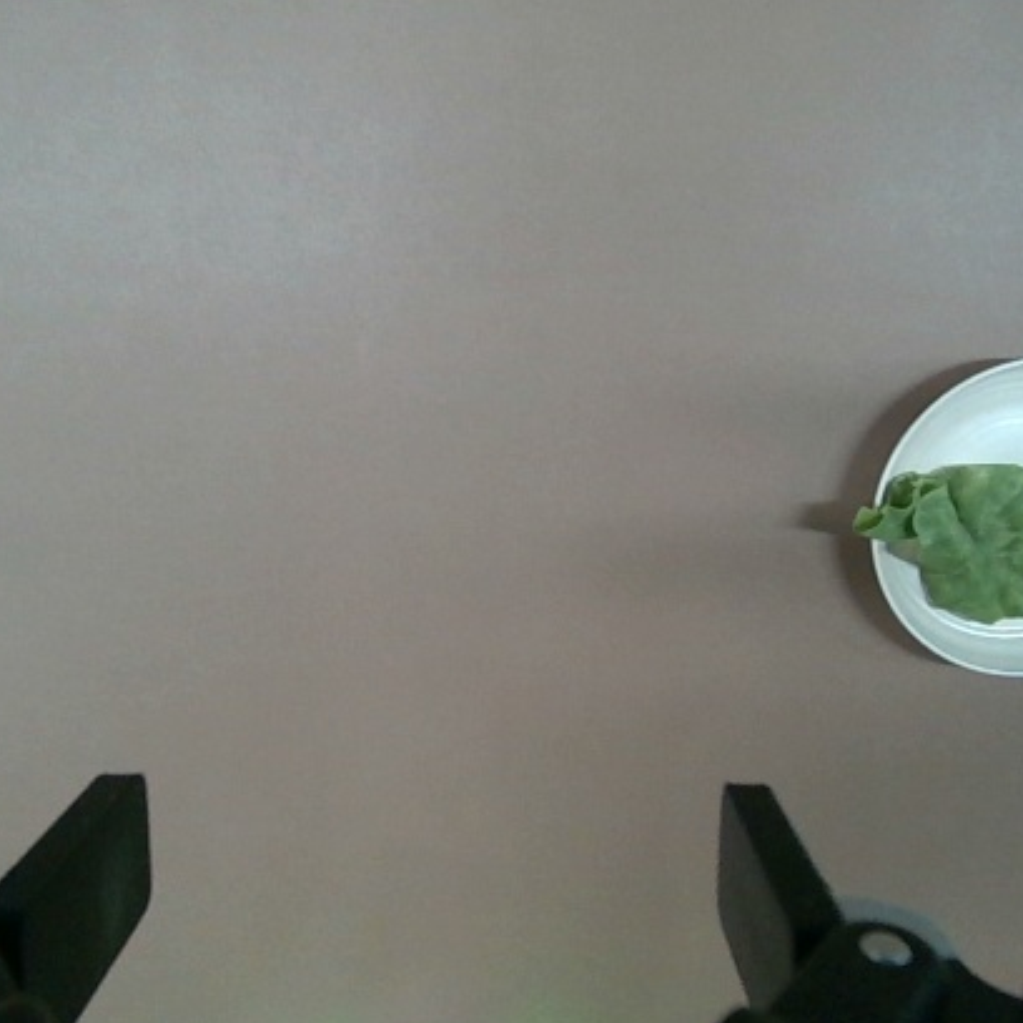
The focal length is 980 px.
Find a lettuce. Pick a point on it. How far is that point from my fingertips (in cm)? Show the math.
Where the fingertips would meet: pixel (435, 832), depth ≈ 16.4 cm
Lettuce: pixel (986, 530), depth ≈ 58.4 cm
Forward = object depth − fingertip depth = 58.4 − 16.4 = 42.0 cm
Right of the fingertips ≈ 30.6 cm
Down from the fingertips ≈ -2.3 cm
Distance = √(forward² + right² + down²) = √(42.0² + 30.6² + (-2.3)²) = 52.0 cm
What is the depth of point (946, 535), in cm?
58.3
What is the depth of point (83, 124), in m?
0.567
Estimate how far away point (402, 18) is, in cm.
55.2
